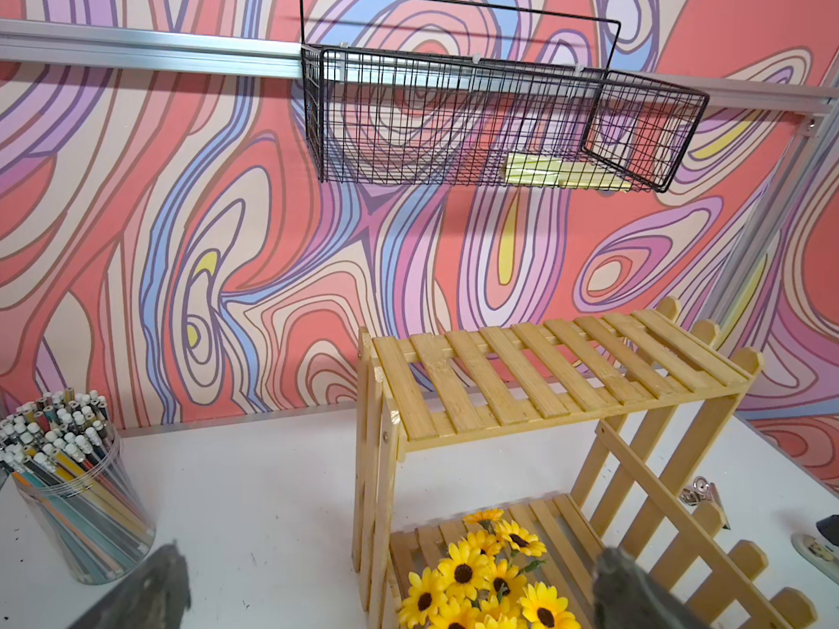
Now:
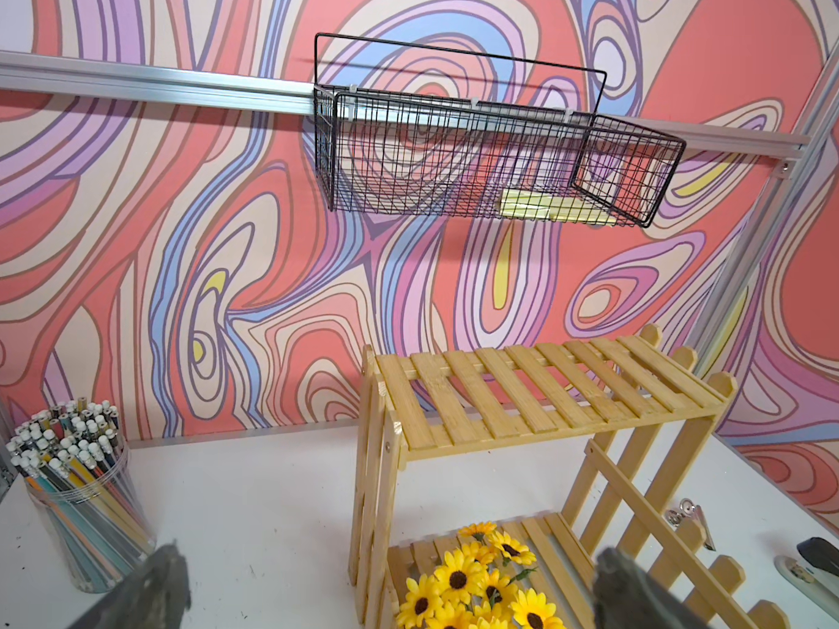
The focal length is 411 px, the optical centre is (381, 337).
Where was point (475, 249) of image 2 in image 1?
[479, 222]
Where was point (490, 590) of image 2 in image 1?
[498, 582]
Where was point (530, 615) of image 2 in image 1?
[541, 611]
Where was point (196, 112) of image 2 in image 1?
[177, 79]
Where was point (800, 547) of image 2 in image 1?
[820, 525]
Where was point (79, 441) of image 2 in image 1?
[65, 434]
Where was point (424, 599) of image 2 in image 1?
[427, 594]
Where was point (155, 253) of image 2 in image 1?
[141, 233]
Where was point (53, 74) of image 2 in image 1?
[19, 40]
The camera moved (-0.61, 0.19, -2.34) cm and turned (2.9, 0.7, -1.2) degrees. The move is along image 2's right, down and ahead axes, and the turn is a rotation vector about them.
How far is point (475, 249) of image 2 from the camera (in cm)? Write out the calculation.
Match in image 1: (479, 222)
Lens distortion: small
Without the rotation = (479, 222) rotated by (-2.9, -0.7, 1.2) degrees = (475, 246)
Disparity in y = 246 - 249 = -3 px, too small to triangulate
Depth by eye ≈ 64.2 cm
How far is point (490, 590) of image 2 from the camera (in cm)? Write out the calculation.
Match in image 1: (498, 582)
Lens distortion: small, but non-square pixels can throw off triangulation
Depth by eye ≈ 31.4 cm
